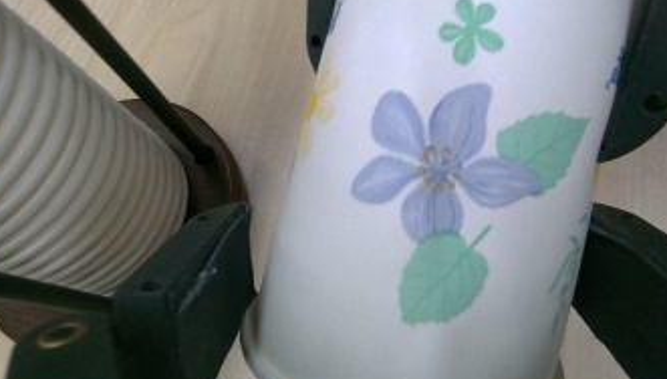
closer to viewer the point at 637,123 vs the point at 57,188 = The point at 637,123
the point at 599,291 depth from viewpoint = 7.7 cm
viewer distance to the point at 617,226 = 7.4 cm
